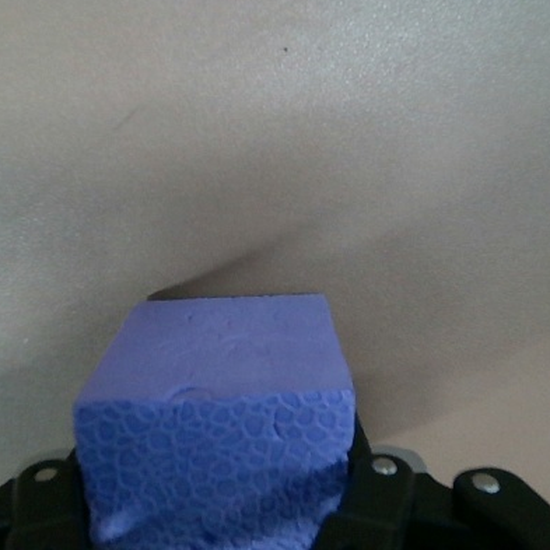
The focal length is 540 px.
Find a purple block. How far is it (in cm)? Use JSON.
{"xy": [214, 410], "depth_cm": 10.9}
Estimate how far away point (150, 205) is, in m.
0.17
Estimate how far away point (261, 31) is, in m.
0.16
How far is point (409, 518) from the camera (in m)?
0.10
